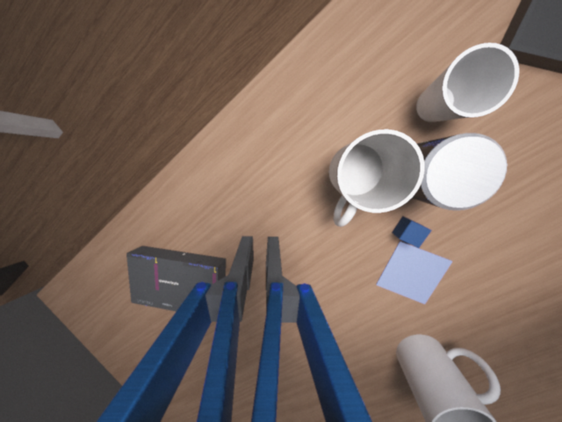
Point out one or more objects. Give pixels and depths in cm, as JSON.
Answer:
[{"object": "mug", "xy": [376, 173], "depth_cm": 30.3}, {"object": "block", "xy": [411, 231], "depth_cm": 28.7}, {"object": "box", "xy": [169, 275], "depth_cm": 35.9}, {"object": "tile", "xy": [413, 272], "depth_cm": 32.9}, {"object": "cup", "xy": [471, 84], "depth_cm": 24.1}, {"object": "can", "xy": [460, 170], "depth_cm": 19.3}]

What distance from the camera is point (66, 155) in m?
1.421

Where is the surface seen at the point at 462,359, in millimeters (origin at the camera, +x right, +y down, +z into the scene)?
(315, 257, 351)

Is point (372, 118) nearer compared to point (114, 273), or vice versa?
point (372, 118)

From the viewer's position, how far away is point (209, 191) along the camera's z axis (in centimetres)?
35.3

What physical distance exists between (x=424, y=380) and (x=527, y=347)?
20.0cm

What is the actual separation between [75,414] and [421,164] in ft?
2.498

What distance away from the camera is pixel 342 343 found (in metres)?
0.379

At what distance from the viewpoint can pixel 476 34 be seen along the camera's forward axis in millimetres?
254

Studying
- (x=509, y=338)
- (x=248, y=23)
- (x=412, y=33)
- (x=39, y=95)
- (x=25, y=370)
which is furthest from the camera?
(x=39, y=95)

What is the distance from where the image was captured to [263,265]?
1.209 feet

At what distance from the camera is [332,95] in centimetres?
29.3

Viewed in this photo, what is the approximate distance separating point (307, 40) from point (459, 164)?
0.252 m

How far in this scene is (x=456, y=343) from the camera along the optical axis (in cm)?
34.6

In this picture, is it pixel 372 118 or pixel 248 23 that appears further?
pixel 248 23

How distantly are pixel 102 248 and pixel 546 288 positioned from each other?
2.555ft

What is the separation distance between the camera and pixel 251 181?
33.8cm

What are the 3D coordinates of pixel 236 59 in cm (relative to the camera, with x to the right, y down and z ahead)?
(-24.7, -84.4, 112.6)
